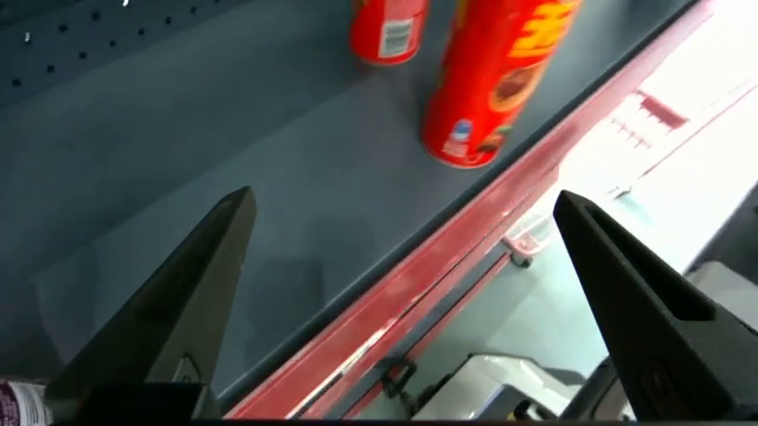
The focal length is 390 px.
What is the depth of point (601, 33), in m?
0.403
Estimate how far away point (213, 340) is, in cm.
9.3
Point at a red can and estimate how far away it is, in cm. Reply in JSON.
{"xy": [387, 21], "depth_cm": 32.2}
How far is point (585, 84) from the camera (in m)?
0.362
